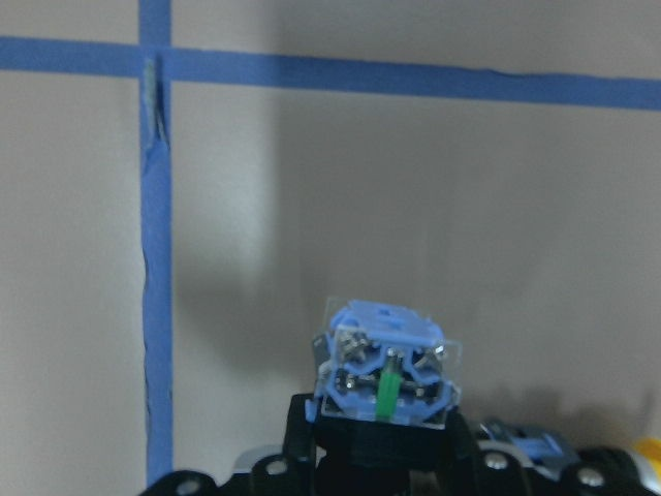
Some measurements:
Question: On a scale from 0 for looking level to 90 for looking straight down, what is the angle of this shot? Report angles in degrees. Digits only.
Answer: 79

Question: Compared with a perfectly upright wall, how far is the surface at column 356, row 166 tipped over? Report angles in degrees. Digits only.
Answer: 90

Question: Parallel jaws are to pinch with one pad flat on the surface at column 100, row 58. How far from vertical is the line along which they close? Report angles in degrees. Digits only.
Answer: 1

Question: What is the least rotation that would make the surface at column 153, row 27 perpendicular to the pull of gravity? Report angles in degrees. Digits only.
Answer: 1

